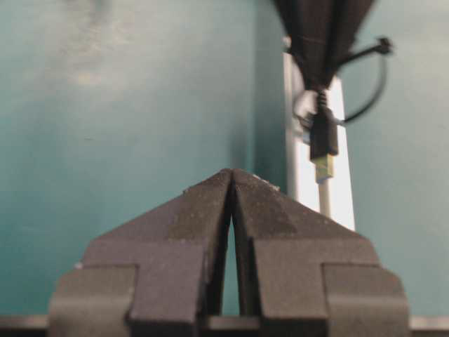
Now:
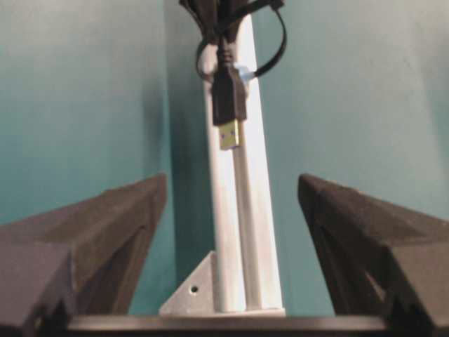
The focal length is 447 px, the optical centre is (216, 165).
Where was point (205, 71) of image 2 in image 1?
[298, 115]
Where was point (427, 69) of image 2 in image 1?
out of view
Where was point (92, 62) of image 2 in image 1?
[187, 105]
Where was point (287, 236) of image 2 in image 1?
hidden
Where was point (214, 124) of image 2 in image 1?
[310, 158]
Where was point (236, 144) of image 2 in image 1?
[329, 175]
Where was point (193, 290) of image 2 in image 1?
hidden
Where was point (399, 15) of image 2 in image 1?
out of view
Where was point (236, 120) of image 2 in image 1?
[328, 155]
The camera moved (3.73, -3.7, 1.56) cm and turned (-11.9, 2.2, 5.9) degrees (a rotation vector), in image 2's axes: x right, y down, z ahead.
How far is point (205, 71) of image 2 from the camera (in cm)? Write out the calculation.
Same point in image 1: (298, 115)
Lens distortion: small
With the camera's turn undone = (298, 115) rotated by (11.9, -2.2, -5.9) degrees = (273, 10)
Disparity in x = 273 − 205 = 68 px
Pixels from centre = 273 − 216 = 57 px
Depth = (focal length × move right − pixels from centre × move ahead) ÷ disparity = (447 × 3.73 − 57 × 1.56) ÷ 68 = (1667.31 − 88.92) ÷ 68 = 1578.39 ÷ 68 = 23.2 cm
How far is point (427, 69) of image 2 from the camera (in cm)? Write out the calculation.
Same point in image 1: out of view, so can't triangulate
Depth ≈ 28.3 cm
